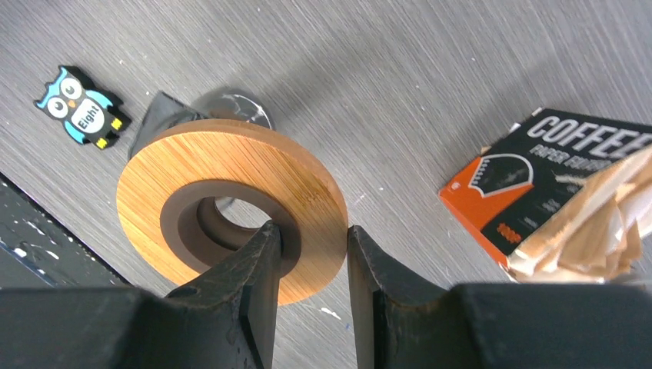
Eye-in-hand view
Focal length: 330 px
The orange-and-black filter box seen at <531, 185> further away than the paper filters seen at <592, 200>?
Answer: Yes.
